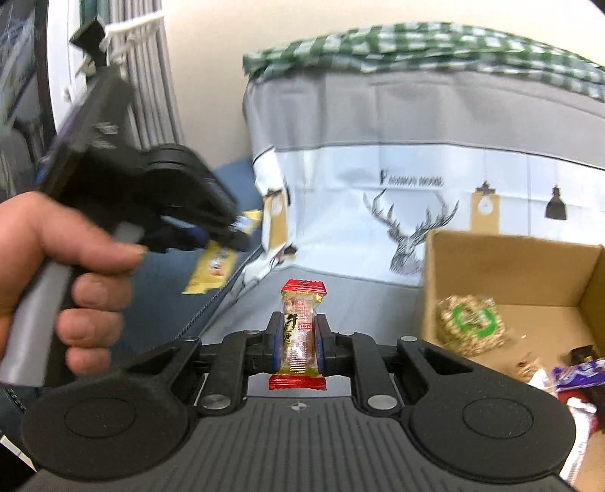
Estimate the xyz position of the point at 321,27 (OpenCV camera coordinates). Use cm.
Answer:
(6.1, -62.8, 59.6)

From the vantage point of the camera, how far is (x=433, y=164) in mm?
484

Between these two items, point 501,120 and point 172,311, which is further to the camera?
point 501,120

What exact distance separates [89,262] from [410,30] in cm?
79.0

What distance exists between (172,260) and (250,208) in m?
0.20

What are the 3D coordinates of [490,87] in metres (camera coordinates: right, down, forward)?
(0.377, -0.328, 0.390)

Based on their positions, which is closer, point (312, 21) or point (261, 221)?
point (261, 221)

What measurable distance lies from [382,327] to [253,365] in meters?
0.31

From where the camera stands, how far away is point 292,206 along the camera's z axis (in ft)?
2.06

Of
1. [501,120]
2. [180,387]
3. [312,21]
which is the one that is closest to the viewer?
[180,387]

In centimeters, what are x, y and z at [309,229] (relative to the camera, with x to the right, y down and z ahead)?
(2.2, -5.4, 60.9)

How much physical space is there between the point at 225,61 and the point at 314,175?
54.5cm

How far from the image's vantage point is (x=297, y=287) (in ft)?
0.50

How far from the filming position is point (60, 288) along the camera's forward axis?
0.10 meters

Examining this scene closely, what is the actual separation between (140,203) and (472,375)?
0.620 feet

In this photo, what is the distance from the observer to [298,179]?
60.6 centimetres

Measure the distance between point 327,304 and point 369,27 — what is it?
70.0 centimetres

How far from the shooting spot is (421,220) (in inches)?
20.28

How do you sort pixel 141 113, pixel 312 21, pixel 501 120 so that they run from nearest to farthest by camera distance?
pixel 501 120 → pixel 312 21 → pixel 141 113

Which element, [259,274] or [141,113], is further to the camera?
[141,113]

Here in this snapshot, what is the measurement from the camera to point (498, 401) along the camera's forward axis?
47mm

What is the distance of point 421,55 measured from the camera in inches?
16.58

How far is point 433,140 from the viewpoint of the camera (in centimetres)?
47.4
